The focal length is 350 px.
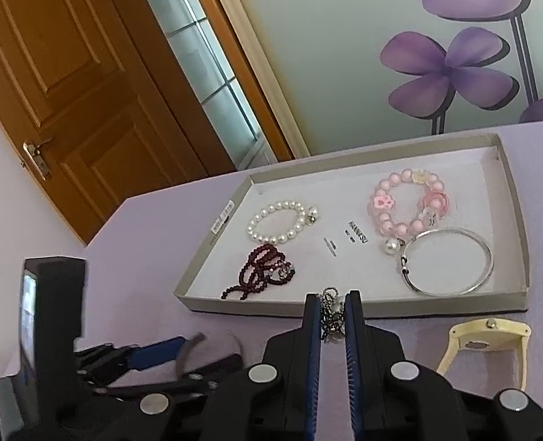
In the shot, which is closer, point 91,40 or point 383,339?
point 383,339

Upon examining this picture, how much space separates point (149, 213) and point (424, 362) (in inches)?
20.08

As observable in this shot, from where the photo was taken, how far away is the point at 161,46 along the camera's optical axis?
169.6cm

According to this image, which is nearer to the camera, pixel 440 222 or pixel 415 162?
pixel 440 222

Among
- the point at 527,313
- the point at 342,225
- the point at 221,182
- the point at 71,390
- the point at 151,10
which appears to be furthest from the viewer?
the point at 151,10

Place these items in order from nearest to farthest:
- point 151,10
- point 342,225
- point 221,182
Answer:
1. point 342,225
2. point 221,182
3. point 151,10

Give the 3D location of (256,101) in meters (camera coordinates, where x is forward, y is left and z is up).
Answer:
(0.797, 0.041, 0.277)

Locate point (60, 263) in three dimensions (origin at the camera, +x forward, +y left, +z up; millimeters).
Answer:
(151, 105, -21)

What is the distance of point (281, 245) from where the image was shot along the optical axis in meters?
0.350

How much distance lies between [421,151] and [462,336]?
0.222 m

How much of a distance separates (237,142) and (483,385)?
2.366 metres

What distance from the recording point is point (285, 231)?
1.183 feet

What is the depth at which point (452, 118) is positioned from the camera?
25.95 inches

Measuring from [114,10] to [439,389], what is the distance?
1.913 meters

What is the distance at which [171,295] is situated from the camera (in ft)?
1.227

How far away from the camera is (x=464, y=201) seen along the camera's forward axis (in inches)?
10.73

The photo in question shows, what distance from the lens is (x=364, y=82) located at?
27.05 inches

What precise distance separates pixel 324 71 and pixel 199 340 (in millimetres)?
613

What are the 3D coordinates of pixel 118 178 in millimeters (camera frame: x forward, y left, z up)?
(1493, 701, 183)

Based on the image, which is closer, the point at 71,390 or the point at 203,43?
the point at 71,390

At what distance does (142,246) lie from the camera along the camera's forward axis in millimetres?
504

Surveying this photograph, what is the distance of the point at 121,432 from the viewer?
2.44 inches

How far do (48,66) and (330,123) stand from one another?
123.7 cm
